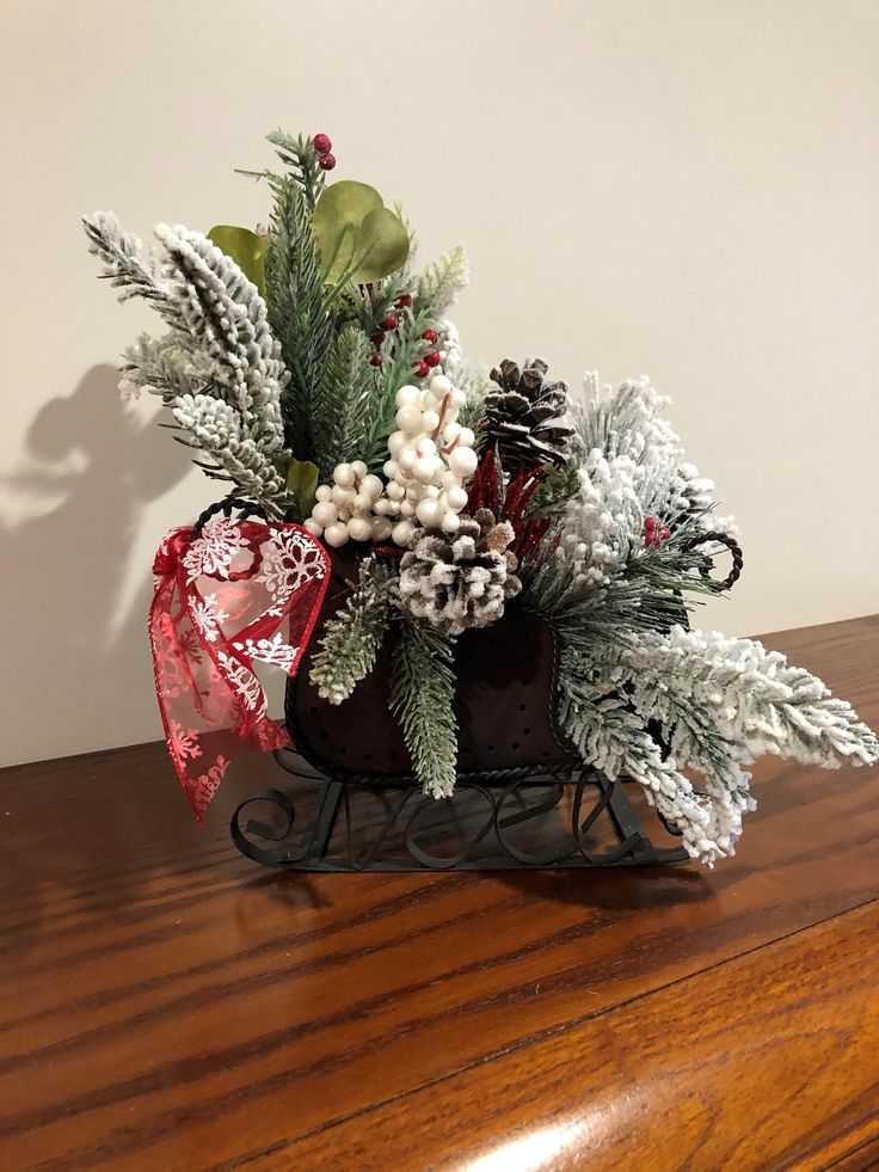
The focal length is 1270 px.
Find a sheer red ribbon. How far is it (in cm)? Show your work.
Pixel: (226, 638)
Edge pixels: (197, 817), (257, 521)
Apparent span = √((257 - 197)² + (817 - 521)²) = 302 px
Actual span ≈ 15.6 cm
Depth = focal length · actual span / apparent span = 1270 · 15.6 / 302 = 65.6 cm
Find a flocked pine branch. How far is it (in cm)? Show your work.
Pixel: (208, 356)
Edge pixels: (110, 218), (280, 511)
Apparent span = √((280 - 110)² + (511 - 218)²) = 339 px
Actual span ≈ 16.4 cm
Depth = focal length · actual span / apparent span = 1270 · 16.4 / 339 = 61.4 cm
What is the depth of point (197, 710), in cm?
68.1
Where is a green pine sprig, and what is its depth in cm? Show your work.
Pixel: (299, 310)
Edge pixels: (289, 178), (308, 458)
Apparent span = √((308 - 289)² + (458 - 178)²) = 281 px
Actual span ≈ 14.4 cm
Depth = focal length · actual span / apparent span = 1270 · 14.4 / 281 = 65.1 cm
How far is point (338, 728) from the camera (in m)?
0.672
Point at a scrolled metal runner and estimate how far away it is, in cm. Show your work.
Pixel: (431, 844)
Edge pixels: (231, 826), (686, 854)
Apparent span = √((686 - 231)² + (854 - 826)²) = 456 px
Actual span ≈ 26.0 cm
Depth = focal length · actual span / apparent span = 1270 · 26.0 / 456 = 72.4 cm
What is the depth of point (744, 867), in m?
0.686
